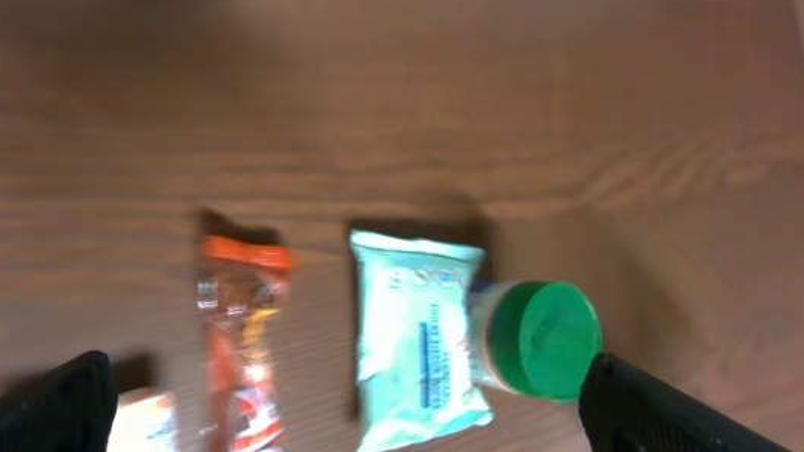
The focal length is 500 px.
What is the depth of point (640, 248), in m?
0.458
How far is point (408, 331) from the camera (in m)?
0.294
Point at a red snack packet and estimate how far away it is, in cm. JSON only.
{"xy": [243, 285], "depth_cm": 25.7}
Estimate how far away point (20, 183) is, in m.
0.241
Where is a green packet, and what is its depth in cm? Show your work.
Location: (424, 403)
Endpoints: (417, 240), (425, 441)
Size in pixels = √((425 − 417)² + (441 − 240)²) = 201 px
True size ≈ 12.0 cm
Distance from the camera = focal length × true size ÷ size in pixels = 500 × 12.0 ÷ 201 = 29.9 cm
